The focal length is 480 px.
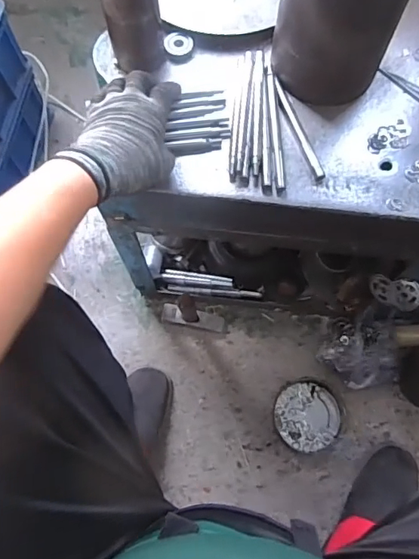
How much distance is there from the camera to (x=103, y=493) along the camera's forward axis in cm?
47.5

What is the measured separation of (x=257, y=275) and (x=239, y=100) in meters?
0.38

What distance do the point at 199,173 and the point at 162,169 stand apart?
68 mm

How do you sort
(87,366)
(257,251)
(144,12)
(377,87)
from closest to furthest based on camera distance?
(87,366)
(144,12)
(377,87)
(257,251)

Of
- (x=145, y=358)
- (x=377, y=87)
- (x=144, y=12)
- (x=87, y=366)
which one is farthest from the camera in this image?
(x=145, y=358)

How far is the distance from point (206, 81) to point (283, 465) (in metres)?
0.65

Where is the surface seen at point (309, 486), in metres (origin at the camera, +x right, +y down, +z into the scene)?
(0.175, 0.354, 0.853)

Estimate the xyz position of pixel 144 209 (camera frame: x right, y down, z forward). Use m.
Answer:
(-0.081, -0.090, 0.604)

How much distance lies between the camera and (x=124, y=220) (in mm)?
625

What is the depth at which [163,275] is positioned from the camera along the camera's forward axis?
0.91m

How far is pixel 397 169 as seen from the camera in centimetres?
54.7

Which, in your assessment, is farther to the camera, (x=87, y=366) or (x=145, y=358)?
(x=145, y=358)

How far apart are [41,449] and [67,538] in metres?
0.12

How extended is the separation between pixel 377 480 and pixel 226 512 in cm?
40.9

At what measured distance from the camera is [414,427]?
2.892ft

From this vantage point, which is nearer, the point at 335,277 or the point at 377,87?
the point at 377,87

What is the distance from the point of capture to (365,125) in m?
0.57

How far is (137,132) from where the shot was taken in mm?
477

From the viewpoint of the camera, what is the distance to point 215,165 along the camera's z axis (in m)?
0.55

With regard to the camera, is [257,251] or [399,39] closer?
[399,39]

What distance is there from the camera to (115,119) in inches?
19.07

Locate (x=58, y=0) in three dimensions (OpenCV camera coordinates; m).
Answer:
(-0.379, -0.705, 1.181)

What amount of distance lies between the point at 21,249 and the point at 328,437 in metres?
0.67
